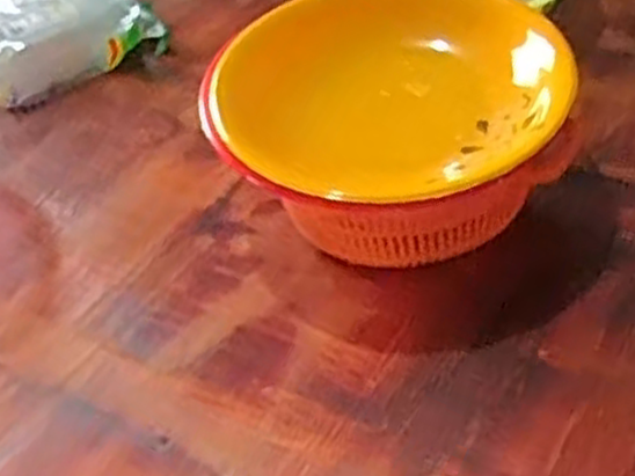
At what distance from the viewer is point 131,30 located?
91.0 cm

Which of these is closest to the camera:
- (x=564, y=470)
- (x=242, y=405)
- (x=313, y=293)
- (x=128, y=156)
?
(x=564, y=470)

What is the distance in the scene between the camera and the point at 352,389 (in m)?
0.570

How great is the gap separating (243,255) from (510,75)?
0.759 feet

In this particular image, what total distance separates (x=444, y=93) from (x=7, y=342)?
1.143 ft

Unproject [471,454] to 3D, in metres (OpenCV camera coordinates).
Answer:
(0.089, 0.125, 0.528)

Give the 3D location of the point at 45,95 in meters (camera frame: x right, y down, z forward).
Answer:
(-0.264, -0.140, 0.923)

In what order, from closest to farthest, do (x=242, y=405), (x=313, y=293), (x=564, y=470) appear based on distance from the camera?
(x=564, y=470) < (x=242, y=405) < (x=313, y=293)

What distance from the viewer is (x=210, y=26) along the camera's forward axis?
998 millimetres

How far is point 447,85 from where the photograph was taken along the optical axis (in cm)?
64.3

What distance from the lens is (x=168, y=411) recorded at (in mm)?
584

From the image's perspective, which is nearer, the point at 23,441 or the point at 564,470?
the point at 564,470

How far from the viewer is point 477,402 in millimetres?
549

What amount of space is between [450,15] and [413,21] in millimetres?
28

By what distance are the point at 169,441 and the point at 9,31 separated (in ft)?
1.587

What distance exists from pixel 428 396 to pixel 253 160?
18.3cm

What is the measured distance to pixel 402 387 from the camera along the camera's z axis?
1.848ft

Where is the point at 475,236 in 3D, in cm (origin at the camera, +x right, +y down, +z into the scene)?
(10.8, -0.1, 61.9)

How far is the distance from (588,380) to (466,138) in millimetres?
182

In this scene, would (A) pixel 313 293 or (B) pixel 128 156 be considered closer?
(A) pixel 313 293

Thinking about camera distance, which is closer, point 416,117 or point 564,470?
point 564,470

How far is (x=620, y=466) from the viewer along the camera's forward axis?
494 millimetres

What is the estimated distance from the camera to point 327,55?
0.640 m
